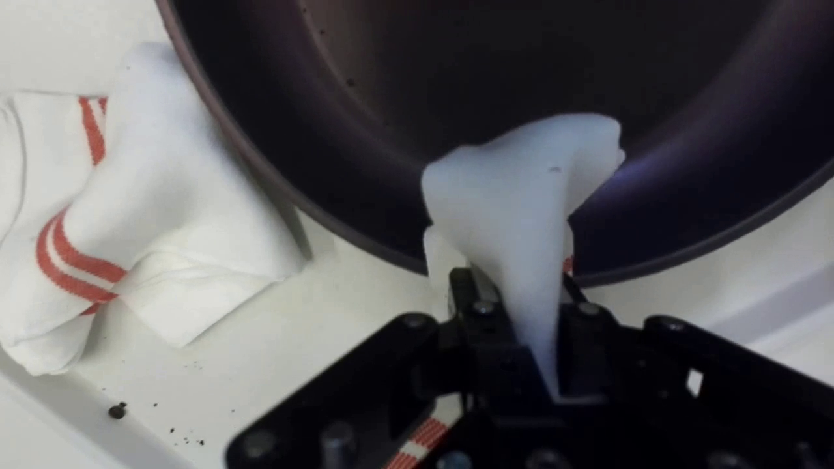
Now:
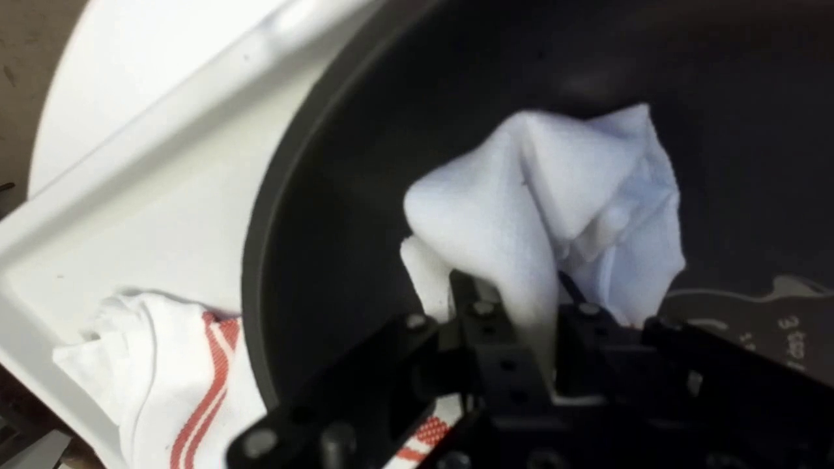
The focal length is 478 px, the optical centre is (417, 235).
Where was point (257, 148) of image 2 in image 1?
out of view
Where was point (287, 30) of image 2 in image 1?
out of view
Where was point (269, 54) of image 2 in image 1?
out of view
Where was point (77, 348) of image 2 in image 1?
out of view
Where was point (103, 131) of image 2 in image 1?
out of view
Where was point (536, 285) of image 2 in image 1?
moved
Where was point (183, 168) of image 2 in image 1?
out of view
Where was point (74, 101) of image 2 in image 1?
out of view
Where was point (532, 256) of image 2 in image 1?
moved
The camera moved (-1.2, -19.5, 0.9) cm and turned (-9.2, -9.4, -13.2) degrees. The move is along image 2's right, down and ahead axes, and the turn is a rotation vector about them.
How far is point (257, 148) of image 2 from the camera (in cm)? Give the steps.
Same point in image 1: out of view, so can't triangulate
Estimated depth ≈ 19.2 cm
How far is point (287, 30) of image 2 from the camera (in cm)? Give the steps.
Same point in image 1: out of view, so can't triangulate
Estimated depth ≈ 14.3 cm
